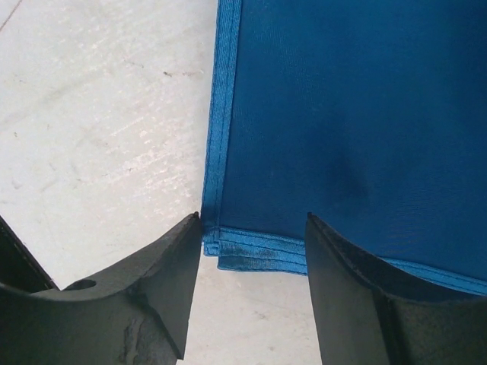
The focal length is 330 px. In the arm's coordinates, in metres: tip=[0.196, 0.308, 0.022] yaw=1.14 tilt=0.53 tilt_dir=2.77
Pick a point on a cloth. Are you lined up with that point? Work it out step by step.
Cloth: at (393, 106)
Going straight down, the gripper lands at: (252, 211)
Gap right in the picture ~ 0.060 m
Gap up in the picture ~ 0.049 m
Picture right, in the arm's axes = (cos(yaw), sin(yaw)) = (cos(1.14), sin(1.14)) = (0.418, 0.909)
Picture up, in the arm's axes = (-sin(yaw), cos(yaw)) = (-0.909, 0.418)
Move = gap right * picture right + gap up * picture up = 0.060 * (0.418, 0.909) + 0.049 * (-0.909, 0.418) = (-0.019, 0.075) m
Goal = tip + move = (0.196, 0.308) + (-0.019, 0.075) = (0.177, 0.383) m
Length of the move = sqrt((-0.019)**2 + 0.075**2) = 0.077 m
Lined up (within 0.02 m)? 0.077 >= 0.02, so no
